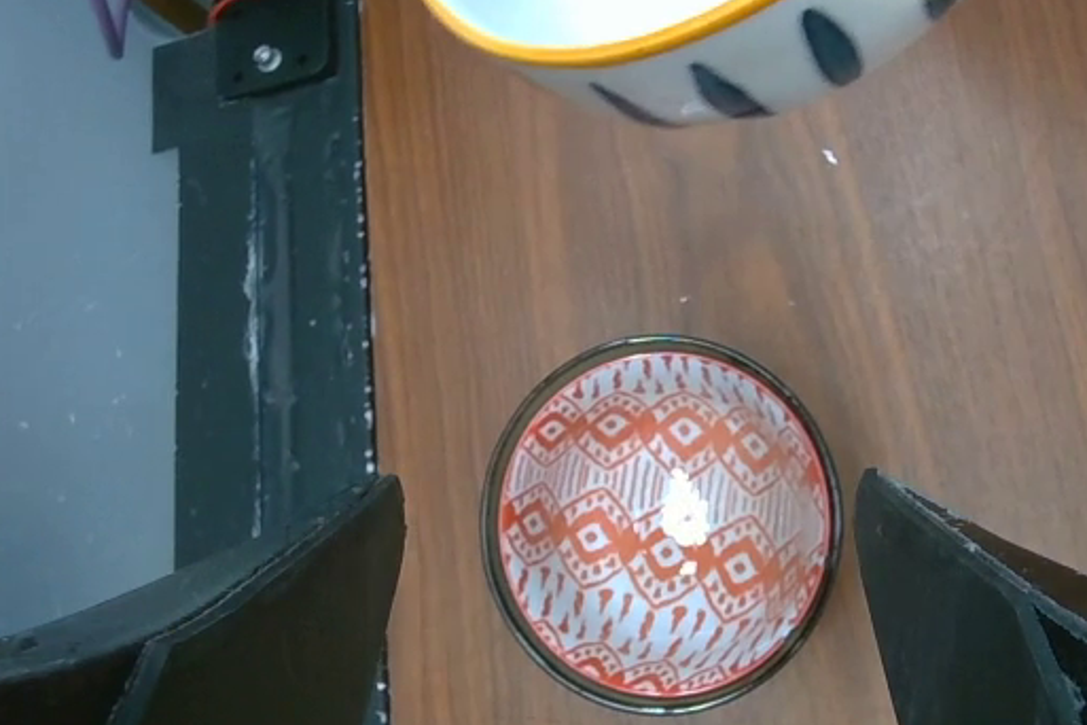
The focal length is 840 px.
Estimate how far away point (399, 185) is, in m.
0.419
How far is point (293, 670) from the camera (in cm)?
10.1
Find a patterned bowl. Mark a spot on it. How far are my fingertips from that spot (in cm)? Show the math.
Where the fingertips would meet: pixel (625, 492), depth ≈ 14.9 cm
Patterned bowl: pixel (662, 516), depth ≈ 33.4 cm
Ahead = object depth - fingertip depth = 33.4 - 14.9 = 18.5 cm
Right of the fingertips ≈ 1.3 cm
Down from the fingertips ≈ 3.2 cm
Total distance = √(ahead² + right² + down²) = √(18.5² + 1.3² + 3.2²) = 18.8 cm
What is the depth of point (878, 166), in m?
0.356
